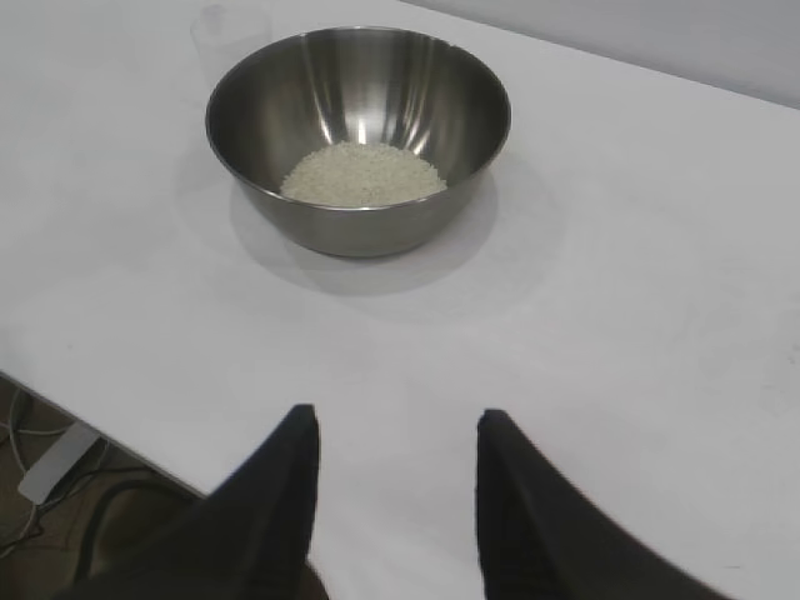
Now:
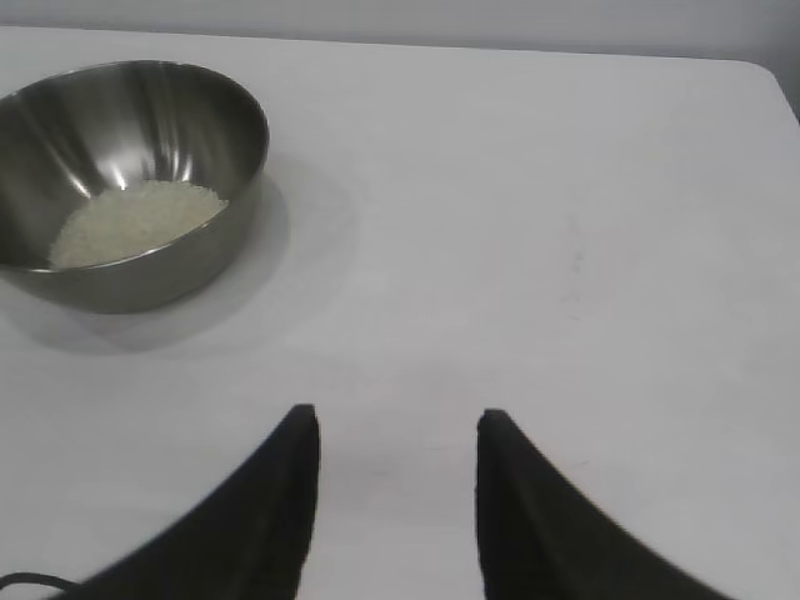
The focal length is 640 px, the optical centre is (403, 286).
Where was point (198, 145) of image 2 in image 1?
[438, 123]
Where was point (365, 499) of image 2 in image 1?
hidden
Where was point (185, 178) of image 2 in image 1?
[417, 150]
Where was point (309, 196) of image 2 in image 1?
[522, 200]
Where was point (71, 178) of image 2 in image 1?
[321, 121]
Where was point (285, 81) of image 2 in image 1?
[535, 83]
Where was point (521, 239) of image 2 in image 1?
[732, 312]
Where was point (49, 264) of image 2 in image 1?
[280, 192]
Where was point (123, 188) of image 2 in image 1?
[360, 144]
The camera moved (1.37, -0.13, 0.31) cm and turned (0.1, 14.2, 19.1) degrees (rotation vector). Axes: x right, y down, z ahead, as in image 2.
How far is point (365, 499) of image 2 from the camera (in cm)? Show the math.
Match in image 1: hidden, so can't triangulate
Estimated depth: about 29.3 cm
